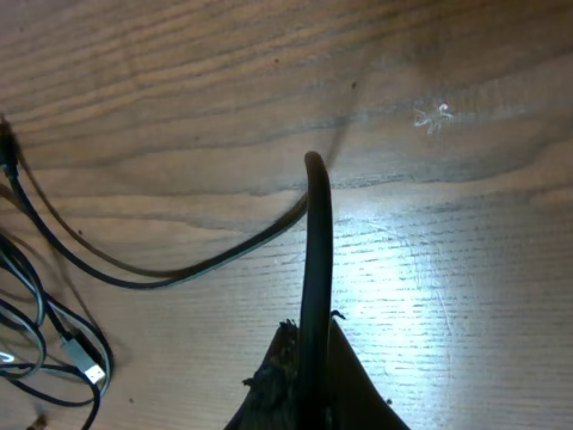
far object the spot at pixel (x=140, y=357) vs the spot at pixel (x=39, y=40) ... spot at pixel (x=140, y=357)
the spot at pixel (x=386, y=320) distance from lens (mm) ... 204
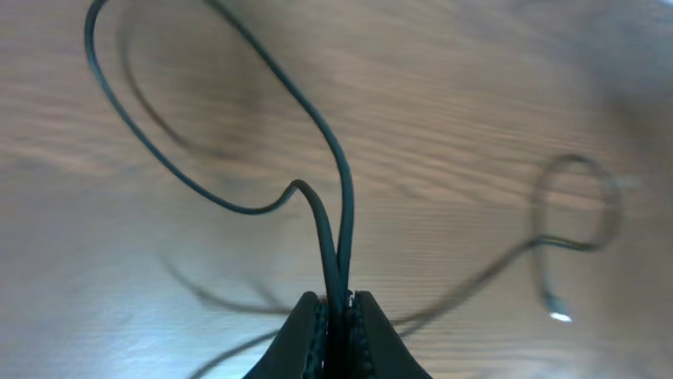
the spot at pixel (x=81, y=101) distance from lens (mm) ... 249
